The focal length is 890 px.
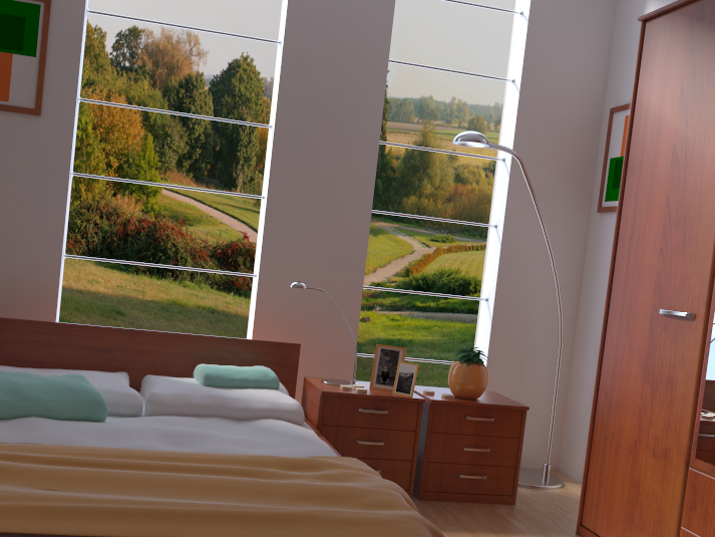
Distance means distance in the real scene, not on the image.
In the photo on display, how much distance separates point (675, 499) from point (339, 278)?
1.91 m

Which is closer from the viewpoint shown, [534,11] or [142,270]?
[534,11]

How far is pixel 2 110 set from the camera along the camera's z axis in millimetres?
3875

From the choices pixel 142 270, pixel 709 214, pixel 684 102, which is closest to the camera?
pixel 709 214

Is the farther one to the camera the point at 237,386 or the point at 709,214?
the point at 237,386

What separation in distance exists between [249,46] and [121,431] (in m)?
3.91

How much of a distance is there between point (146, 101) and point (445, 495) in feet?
11.8

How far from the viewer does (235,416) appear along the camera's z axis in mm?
3340

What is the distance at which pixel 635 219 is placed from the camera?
3315 millimetres

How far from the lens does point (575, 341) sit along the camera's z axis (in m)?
4.58

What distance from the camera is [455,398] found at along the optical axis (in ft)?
12.3

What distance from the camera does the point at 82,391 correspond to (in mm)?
3054

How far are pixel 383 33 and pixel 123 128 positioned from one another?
95.2 inches

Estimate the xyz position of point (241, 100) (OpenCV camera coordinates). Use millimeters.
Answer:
(-808, -1158, 6196)

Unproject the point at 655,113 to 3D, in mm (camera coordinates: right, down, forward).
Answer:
(1074, -556, 3270)

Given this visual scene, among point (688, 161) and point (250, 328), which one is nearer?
point (688, 161)

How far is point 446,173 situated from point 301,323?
2456 mm

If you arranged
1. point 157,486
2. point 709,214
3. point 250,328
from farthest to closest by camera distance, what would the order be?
point 250,328 → point 709,214 → point 157,486

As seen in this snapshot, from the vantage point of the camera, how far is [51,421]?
9.51 ft

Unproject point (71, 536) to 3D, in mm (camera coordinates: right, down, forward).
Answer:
(-631, 591, 1924)

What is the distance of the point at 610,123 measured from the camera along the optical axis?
4463mm

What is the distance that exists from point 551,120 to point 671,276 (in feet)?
5.40

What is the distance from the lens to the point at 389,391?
3.73 metres
